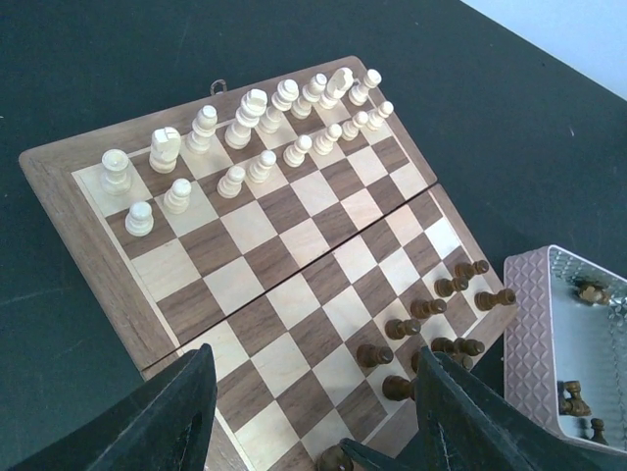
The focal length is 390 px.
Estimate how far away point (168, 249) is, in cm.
23.6
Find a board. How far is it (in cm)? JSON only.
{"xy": [295, 392], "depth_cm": 24.4}
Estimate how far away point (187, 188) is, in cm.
22.6
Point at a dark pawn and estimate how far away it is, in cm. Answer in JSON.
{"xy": [370, 355], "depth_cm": 25.9}
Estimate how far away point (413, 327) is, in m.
0.270
